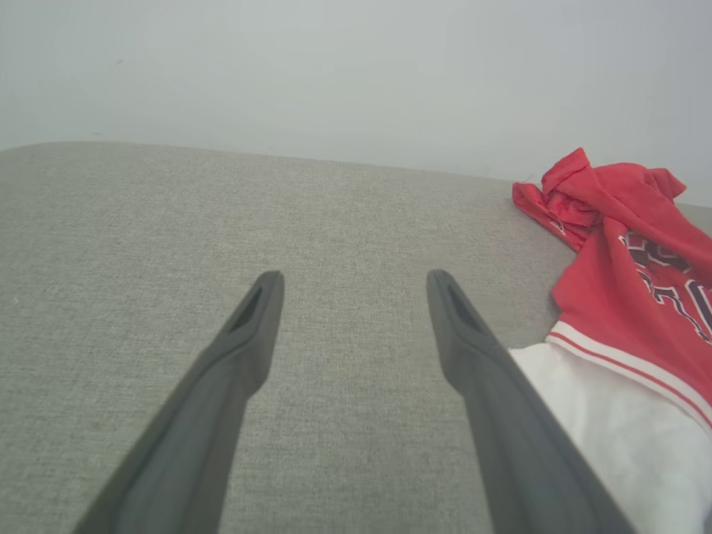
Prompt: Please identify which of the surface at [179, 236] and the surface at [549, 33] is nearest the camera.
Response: surface at [179, 236]

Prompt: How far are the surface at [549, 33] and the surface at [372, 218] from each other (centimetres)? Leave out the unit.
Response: 41.5

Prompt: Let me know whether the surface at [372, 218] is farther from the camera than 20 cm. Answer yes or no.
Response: Yes.

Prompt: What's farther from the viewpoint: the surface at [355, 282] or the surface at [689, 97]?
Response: surface at [689, 97]

